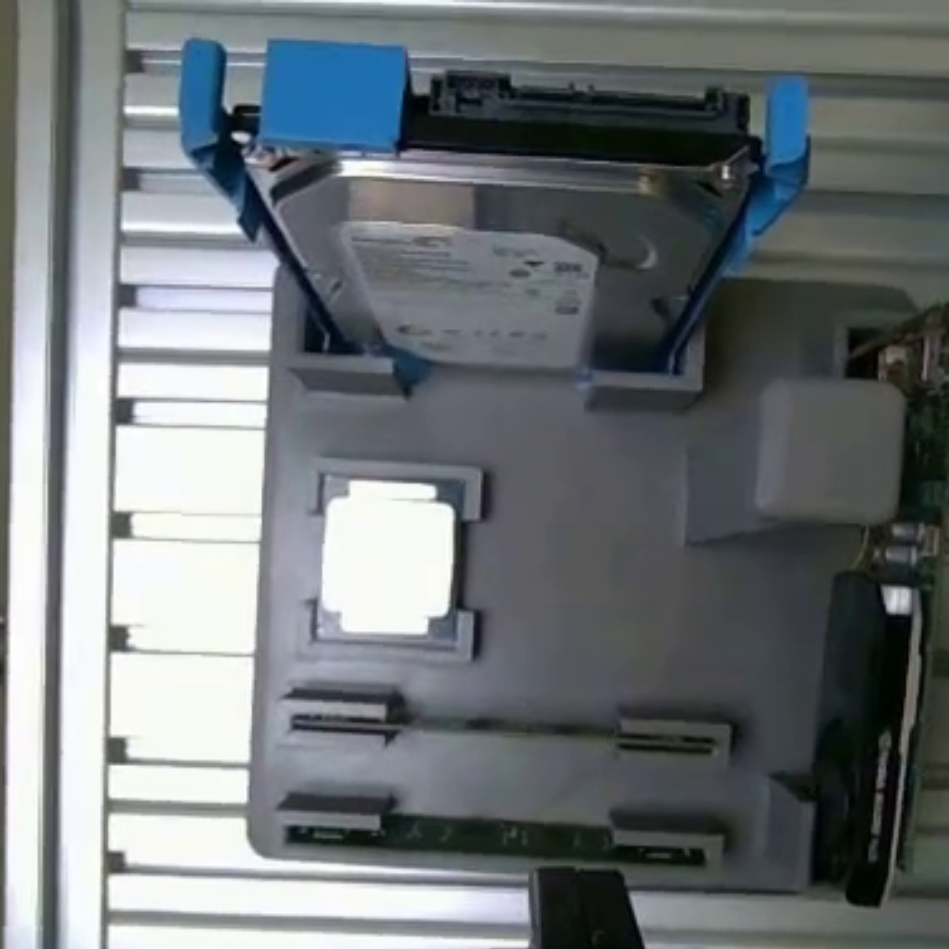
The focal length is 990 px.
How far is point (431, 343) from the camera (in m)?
0.302
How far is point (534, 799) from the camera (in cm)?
33.8
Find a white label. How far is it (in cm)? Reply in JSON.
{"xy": [456, 295], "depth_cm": 25.7}
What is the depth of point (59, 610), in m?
0.353
